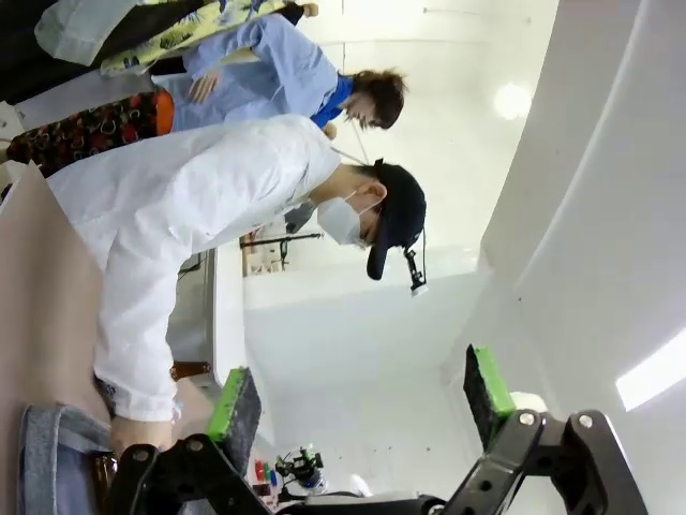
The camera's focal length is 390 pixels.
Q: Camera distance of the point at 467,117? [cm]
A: Approx. 312 cm.
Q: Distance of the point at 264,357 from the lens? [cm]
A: Approx. 301 cm.
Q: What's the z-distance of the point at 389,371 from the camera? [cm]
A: Approx. 367 cm.
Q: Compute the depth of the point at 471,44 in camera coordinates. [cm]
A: Approx. 258 cm.
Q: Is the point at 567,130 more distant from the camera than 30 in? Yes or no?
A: Yes.
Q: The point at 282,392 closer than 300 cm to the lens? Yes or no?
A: No.
